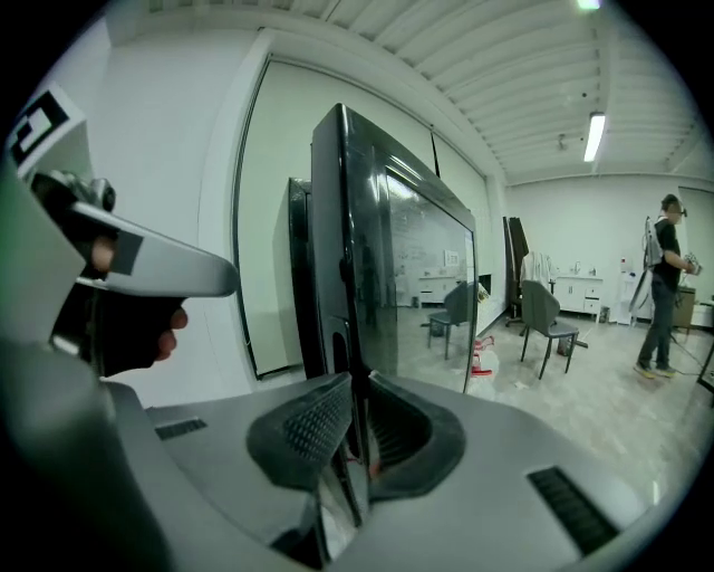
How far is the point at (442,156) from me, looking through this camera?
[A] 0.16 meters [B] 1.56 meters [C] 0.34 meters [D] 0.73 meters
[B] 1.56 meters
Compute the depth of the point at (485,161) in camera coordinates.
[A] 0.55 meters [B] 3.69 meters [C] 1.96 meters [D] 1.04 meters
[C] 1.96 meters
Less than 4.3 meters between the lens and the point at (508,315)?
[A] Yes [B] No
[A] Yes
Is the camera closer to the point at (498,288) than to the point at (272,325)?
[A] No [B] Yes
[A] No
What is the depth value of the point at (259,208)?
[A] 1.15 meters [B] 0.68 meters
[B] 0.68 meters
